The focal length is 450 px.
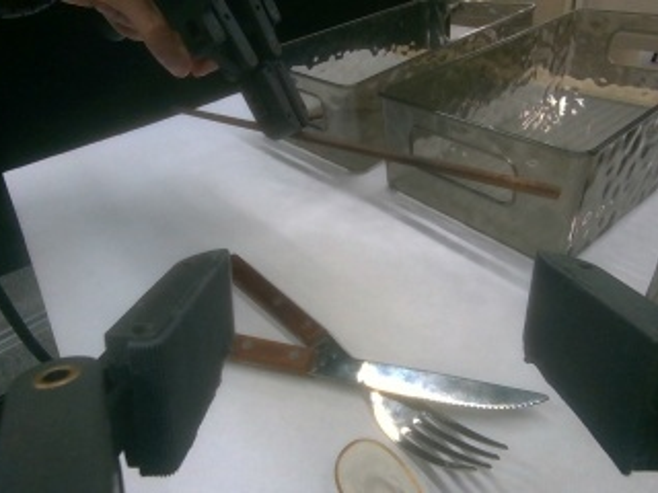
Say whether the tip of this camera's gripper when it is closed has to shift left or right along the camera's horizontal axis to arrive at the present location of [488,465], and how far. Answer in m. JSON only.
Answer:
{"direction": "right", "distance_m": 0.053}

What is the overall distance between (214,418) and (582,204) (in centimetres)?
21.8

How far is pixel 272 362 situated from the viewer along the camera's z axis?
0.23 m

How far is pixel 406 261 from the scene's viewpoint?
286mm

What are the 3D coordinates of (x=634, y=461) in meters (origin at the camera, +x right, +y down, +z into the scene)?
(0.049, 0.034, 0.070)

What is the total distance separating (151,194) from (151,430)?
36.8cm

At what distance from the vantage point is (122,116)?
1.15 m

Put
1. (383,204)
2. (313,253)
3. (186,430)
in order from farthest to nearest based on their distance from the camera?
1. (383,204)
2. (313,253)
3. (186,430)

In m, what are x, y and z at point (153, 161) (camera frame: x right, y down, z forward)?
(-0.177, -0.086, 0.455)

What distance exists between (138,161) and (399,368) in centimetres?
36.3

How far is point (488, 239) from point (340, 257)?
0.321ft

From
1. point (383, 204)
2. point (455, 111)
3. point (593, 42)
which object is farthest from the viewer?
point (593, 42)

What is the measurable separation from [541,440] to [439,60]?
12.20 inches

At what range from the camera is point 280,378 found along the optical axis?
0.752 feet

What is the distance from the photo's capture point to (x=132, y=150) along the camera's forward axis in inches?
19.01

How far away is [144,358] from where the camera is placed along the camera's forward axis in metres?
0.07

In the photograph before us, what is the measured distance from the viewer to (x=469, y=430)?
7.46 inches

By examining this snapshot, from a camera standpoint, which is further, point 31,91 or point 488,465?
point 31,91

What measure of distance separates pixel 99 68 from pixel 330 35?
832mm

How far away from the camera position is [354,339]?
0.795 feet

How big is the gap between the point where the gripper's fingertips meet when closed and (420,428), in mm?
115

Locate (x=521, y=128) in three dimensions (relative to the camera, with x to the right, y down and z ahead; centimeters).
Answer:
(17.4, -10.7, 40.0)

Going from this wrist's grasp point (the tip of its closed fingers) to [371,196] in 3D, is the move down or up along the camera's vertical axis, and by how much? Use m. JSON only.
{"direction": "up", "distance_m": 0.046}

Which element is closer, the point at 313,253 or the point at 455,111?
the point at 313,253

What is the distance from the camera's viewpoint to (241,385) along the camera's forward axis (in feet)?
0.75

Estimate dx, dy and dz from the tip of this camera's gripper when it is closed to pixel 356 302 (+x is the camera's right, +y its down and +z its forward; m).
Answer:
(0.005, 0.027, 0.152)

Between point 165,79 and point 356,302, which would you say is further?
point 165,79
